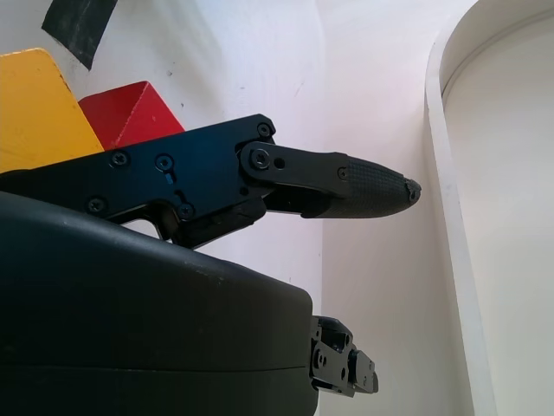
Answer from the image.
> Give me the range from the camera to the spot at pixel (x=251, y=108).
Roughly 0.414m from the viewpoint.
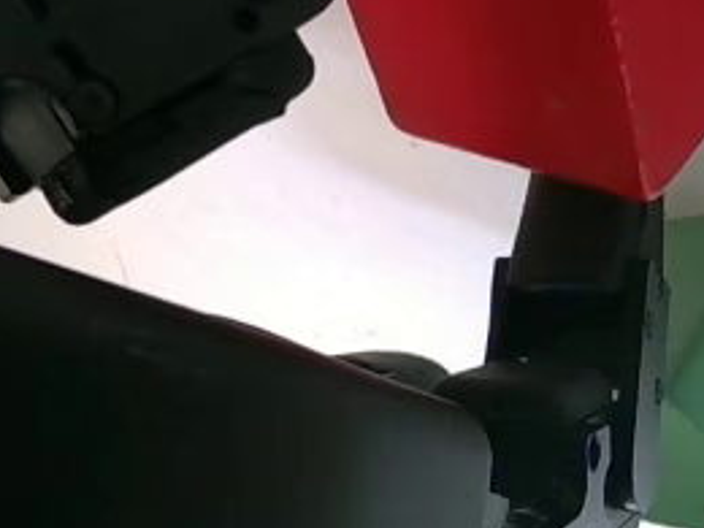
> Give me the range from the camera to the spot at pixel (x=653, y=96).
Roughly 0.130m from the viewpoint.
